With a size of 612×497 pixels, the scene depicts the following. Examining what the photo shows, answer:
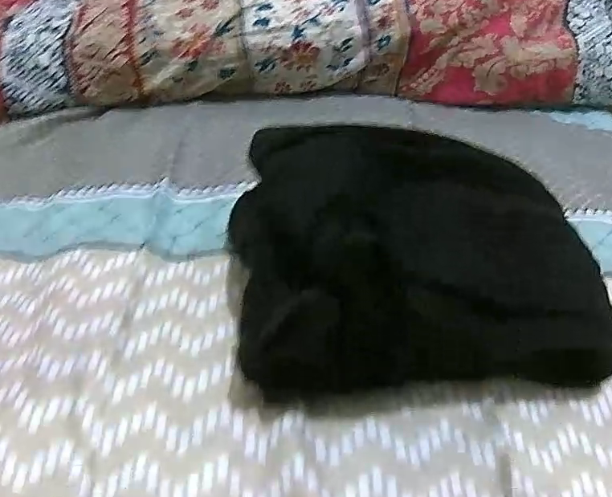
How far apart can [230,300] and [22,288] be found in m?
0.14

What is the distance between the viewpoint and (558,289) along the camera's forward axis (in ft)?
1.01

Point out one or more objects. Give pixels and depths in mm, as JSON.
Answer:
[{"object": "black pants", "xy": [418, 263], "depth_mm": 293}, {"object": "crumpled patchwork quilt", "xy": [185, 22], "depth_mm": 576}]

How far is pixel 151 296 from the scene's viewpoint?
368 mm

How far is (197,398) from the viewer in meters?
0.30

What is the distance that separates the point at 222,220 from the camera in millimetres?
441

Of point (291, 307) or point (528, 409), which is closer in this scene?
point (291, 307)

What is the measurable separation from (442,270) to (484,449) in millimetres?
93

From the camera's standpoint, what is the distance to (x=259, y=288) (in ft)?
0.95

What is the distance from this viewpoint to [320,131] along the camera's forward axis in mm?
347

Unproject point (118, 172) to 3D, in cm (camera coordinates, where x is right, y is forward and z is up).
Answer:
(-16.1, 50.1, 7.0)

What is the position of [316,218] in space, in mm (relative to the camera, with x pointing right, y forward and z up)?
(5, 284, 14)

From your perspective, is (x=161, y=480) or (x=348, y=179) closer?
(x=161, y=480)

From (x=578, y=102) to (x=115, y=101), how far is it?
532mm

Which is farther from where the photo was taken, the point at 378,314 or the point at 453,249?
the point at 453,249

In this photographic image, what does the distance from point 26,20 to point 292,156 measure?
0.44 meters

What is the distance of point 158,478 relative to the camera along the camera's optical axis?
25.6 cm

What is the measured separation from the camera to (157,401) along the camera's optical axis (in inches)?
11.62
